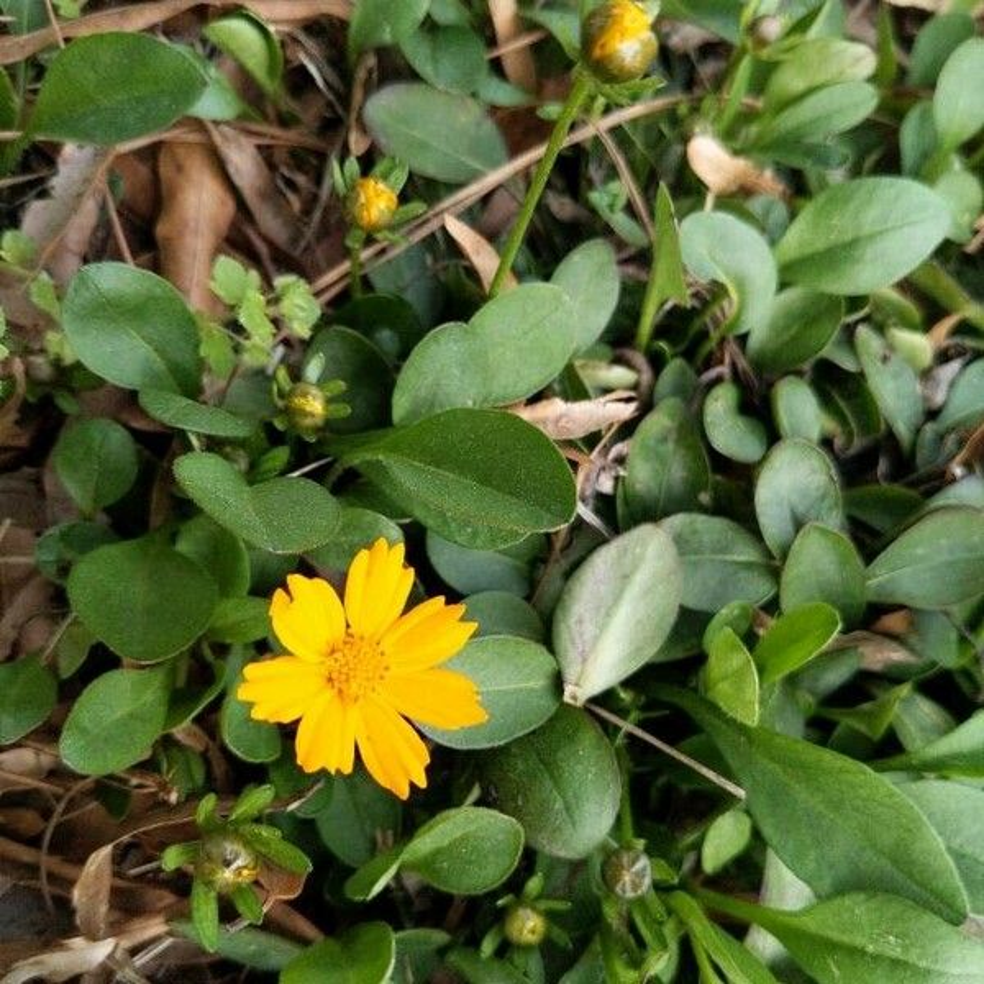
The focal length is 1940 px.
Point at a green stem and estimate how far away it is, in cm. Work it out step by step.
Pixel: (540, 179)
Opposite edges: (491, 296), (586, 74)
Size in the image = sqrt((586 - 491)^2 + (296 - 74)^2) = 241 px
Physical size: about 4.0 cm
Distance = focal length * physical size / size in the image = 1940 * 4.0 / 241 = 32.2 cm
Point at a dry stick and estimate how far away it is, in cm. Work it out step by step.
Pixel: (479, 191)
Opposite edges: (312, 286), (689, 95)
Size in the image = sqrt((689 - 312)^2 + (286 - 95)^2) = 423 px
Physical size: about 8.3 cm
Distance = focal length * physical size / size in the image = 1940 * 8.3 / 423 = 38.1 cm
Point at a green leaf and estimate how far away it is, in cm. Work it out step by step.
Pixel: (832, 815)
Opposite edges: (665, 694), (966, 911)
Size in the image = sqrt((966 - 665)^2 + (911 - 694)^2) = 371 px
Physical size: about 6.6 cm
Distance = focal length * physical size / size in the image = 1940 * 6.6 / 371 = 34.5 cm
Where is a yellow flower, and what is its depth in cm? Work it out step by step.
Pixel: (364, 671)
Opposite edges: (318, 579), (420, 786)
Size in the image = sqrt((420 - 318)^2 + (786 - 579)^2) = 231 px
Physical size: about 3.8 cm
Distance = focal length * physical size / size in the image = 1940 * 3.8 / 231 = 31.9 cm
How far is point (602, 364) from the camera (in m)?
0.374
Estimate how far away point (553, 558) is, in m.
0.364
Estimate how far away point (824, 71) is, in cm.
39.4
